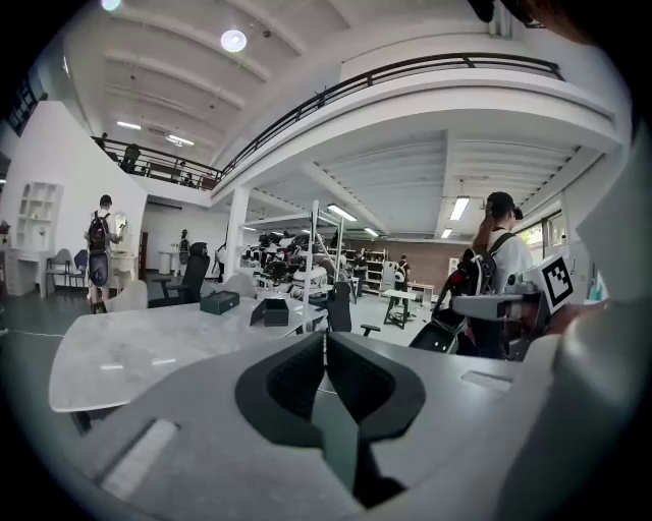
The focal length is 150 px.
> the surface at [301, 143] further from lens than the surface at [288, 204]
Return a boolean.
False
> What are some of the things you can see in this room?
There are tables, chairs, several people, shelves, a railed balcony and ceiling lights.
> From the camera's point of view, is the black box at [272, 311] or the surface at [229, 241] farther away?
The surface at [229, 241]
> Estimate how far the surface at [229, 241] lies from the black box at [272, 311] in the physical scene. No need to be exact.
Around 9 feet
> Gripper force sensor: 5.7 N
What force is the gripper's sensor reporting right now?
The gripper force sensor reads 5.7 N.
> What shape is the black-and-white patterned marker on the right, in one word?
Square
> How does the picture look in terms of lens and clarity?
It is a wide fisheye view with dark corners, and it looks a little soft.
